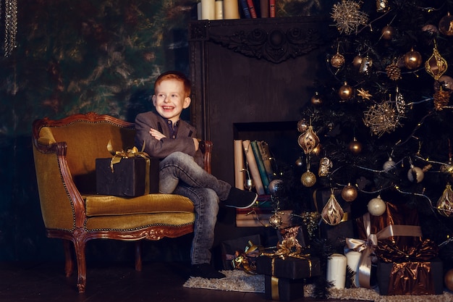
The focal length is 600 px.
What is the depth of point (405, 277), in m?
3.006
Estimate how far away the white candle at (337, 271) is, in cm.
313.7
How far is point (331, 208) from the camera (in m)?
3.355
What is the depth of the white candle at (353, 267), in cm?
322.7
